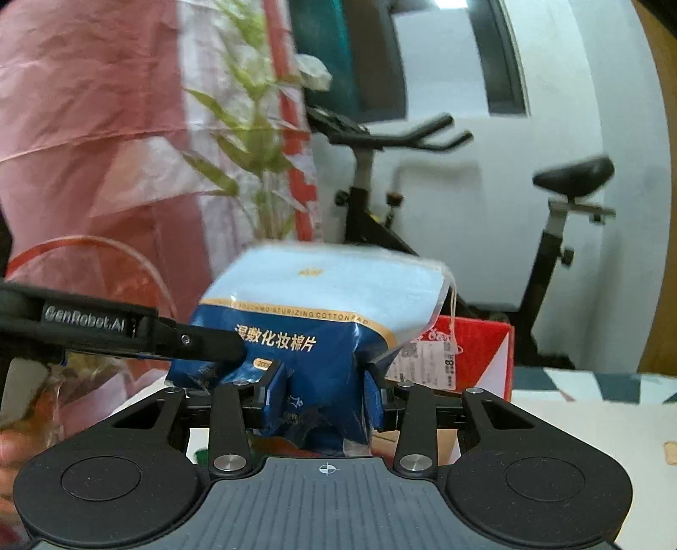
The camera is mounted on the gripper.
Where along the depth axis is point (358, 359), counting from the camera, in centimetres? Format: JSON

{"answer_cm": 15.0}

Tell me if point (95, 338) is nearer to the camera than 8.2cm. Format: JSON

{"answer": false}

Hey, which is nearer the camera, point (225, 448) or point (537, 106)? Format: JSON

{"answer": "point (225, 448)"}

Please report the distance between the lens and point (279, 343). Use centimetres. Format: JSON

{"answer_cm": 16.9}

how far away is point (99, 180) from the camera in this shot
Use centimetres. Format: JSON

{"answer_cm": 37.7}

